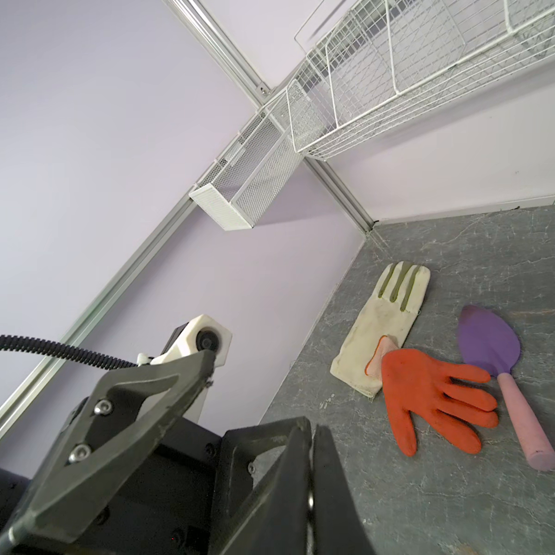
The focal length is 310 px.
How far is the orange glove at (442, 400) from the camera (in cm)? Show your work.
Real span: about 14.6 cm
Edges: (385, 403), (495, 399)
Span in pixels = sqrt((495 - 385)^2 + (403 - 399)^2) = 110 px
Distance from the camera = focal length * real span / span in pixels = 310 * 14.6 / 110 = 41.1 cm
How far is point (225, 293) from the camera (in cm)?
68.5
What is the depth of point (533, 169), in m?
0.51
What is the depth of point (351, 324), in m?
0.66
